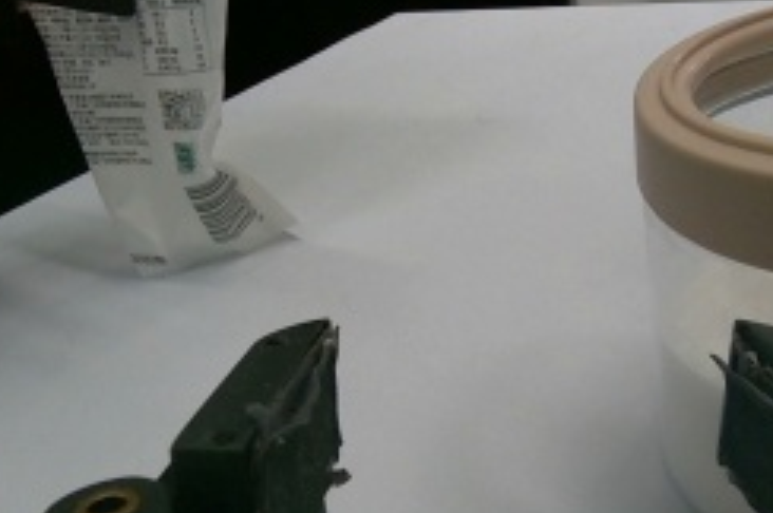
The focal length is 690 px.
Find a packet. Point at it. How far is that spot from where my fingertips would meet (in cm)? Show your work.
Where the fingertips would meet: at (524, 382), depth ≈ 11.2 cm
Packet: at (137, 68), depth ≈ 26.0 cm
Forward = object depth - fingertip depth = 26.0 - 11.2 = 14.8 cm
Right of the fingertips ≈ -13.5 cm
Down from the fingertips ≈ -10.9 cm
Distance = √(forward² + right² + down²) = √(14.8² + (-13.5)² + (-10.9)²) = 22.8 cm
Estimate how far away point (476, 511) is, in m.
0.174
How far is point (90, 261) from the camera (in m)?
0.338
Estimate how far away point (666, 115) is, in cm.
11.5
